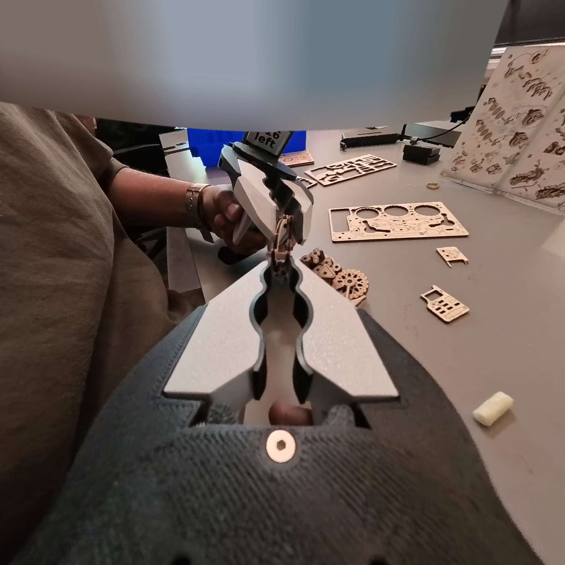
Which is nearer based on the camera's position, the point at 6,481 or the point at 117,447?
the point at 117,447

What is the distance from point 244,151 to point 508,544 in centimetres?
25.6

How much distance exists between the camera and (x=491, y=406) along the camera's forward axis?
0.153m

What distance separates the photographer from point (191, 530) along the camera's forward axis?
39mm

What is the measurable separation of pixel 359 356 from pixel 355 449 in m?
0.029

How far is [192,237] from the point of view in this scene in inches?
14.47

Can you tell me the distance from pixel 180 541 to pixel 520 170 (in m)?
0.496

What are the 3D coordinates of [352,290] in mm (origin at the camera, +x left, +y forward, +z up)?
(-67, 226, -7)

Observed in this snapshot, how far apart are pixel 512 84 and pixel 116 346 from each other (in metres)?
0.556

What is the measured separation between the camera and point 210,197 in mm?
285

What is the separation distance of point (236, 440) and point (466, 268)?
0.294 m

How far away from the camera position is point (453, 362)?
0.605 feet

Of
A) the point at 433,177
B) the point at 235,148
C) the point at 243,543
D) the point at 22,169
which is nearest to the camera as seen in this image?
the point at 243,543

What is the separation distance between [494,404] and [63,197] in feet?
1.088

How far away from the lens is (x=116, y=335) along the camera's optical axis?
0.194 metres

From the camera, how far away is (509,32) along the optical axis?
0.337 metres

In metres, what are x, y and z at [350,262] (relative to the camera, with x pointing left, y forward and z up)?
(-0.082, 0.283, 0.024)

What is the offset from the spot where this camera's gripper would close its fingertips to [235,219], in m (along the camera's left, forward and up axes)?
(0.041, 0.051, 0.040)

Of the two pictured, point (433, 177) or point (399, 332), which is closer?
point (399, 332)

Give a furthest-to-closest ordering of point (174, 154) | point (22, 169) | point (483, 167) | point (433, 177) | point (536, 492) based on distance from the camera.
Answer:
point (174, 154), point (433, 177), point (483, 167), point (22, 169), point (536, 492)

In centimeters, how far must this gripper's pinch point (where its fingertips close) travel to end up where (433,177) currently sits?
41.7

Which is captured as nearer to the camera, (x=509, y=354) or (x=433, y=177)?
(x=509, y=354)

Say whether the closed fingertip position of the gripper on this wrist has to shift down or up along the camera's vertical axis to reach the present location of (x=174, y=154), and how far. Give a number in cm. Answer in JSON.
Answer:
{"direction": "up", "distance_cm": 38.9}

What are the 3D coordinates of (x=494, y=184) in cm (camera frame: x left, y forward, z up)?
(-31.7, 35.4, 14.6)

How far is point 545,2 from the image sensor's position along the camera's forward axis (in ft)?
1.007

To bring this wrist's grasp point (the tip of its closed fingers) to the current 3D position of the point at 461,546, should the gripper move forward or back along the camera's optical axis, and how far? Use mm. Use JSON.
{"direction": "back", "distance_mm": 115}

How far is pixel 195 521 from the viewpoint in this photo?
0.040 metres
